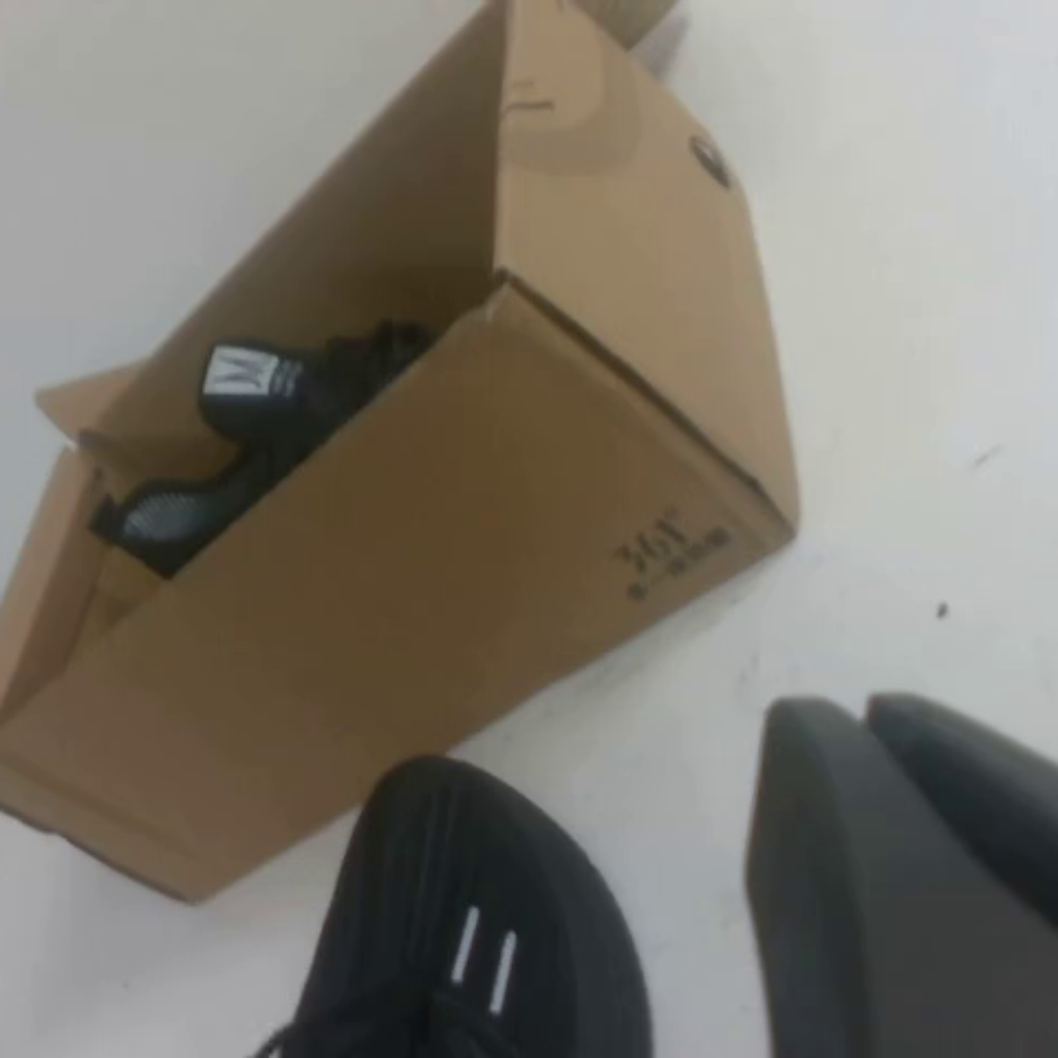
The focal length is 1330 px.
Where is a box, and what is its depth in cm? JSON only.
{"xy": [424, 574], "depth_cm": 41.4}
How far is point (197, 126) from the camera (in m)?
0.762
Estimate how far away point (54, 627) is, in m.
0.596
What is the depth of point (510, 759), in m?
0.457
